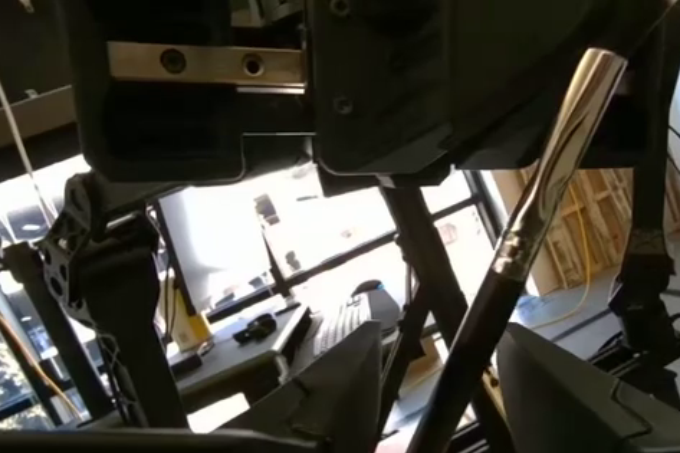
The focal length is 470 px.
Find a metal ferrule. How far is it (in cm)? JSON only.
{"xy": [562, 134], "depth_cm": 7.9}
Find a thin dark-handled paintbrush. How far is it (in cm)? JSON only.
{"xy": [506, 272], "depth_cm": 8.4}
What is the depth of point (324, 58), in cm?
12.1
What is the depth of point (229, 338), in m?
1.203
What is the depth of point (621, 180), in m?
3.396
